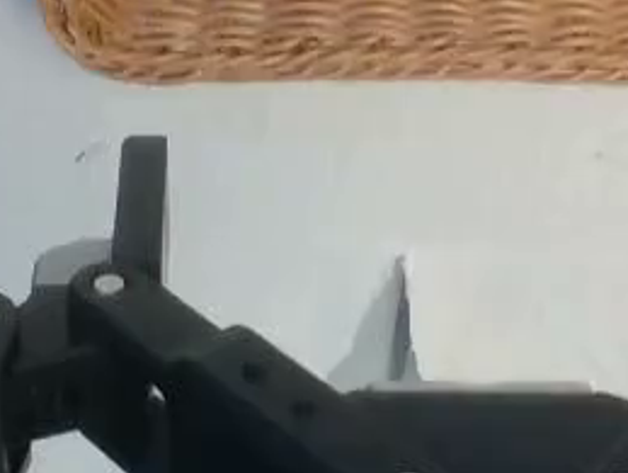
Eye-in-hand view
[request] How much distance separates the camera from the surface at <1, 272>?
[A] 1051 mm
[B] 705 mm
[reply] B
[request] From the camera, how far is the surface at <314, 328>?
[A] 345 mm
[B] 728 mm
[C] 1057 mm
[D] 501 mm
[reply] B
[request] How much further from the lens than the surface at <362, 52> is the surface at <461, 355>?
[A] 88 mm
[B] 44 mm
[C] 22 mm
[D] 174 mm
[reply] D
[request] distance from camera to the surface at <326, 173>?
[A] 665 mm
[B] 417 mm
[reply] A
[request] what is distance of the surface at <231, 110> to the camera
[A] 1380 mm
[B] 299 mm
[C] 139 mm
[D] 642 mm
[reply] D
